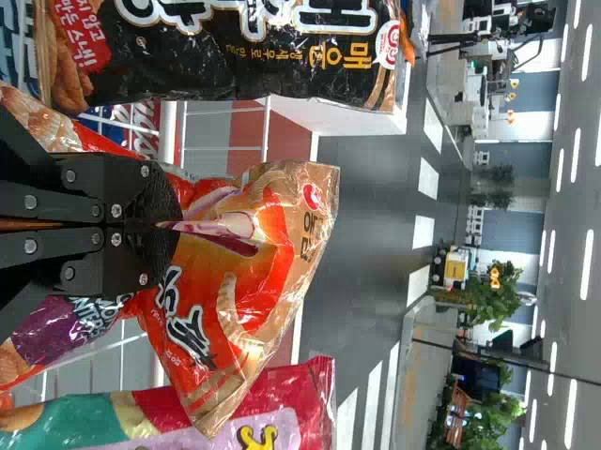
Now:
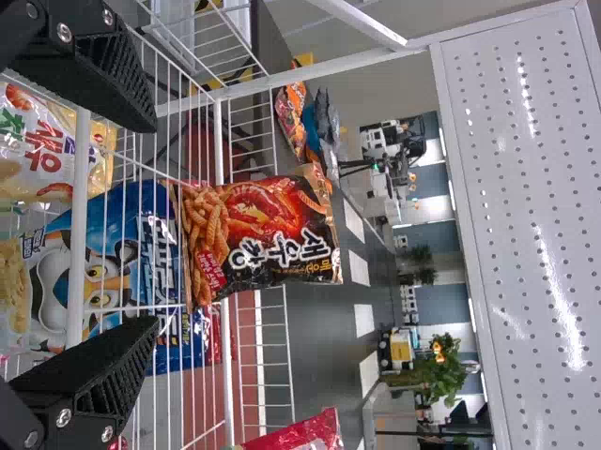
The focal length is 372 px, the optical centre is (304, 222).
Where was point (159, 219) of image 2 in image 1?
out of view
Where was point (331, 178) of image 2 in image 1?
[416, 42]
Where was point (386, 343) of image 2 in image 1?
[441, 260]
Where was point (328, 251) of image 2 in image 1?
[370, 23]
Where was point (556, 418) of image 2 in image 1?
out of view
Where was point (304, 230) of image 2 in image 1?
out of view
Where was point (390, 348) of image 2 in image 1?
[444, 265]
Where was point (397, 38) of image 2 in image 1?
out of view
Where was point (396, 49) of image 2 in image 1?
out of view
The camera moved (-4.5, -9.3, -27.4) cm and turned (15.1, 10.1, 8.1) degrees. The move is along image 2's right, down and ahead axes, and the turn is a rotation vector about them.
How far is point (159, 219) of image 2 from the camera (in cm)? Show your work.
In image 1: out of view, so can't triangulate
Estimated depth ≈ 51.4 cm
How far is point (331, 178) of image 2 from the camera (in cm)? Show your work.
In image 1: (416, 42)
Lens distortion: small
With the camera's turn undone = (416, 42) rotated by (-15.1, -10.1, -8.1) degrees = (324, 147)
Disparity in y = 147 − 178 = -31 px
Pixels from centre = 147 − 222 = -75 px
Depth = (focal length × move down − pixels from centre × move ahead) / disparity = (372 × (-9.3) − (-75) × (-27.4)) / (-31) = (-3459.6 − 2055) / (-31) = -5514.6 / (-31) = 177.9 cm
